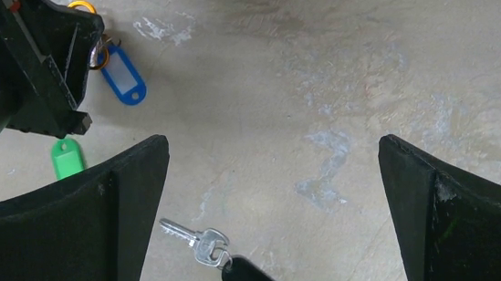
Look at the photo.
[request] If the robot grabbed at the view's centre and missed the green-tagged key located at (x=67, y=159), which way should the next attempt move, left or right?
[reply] left
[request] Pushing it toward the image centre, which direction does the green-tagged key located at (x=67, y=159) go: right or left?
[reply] right
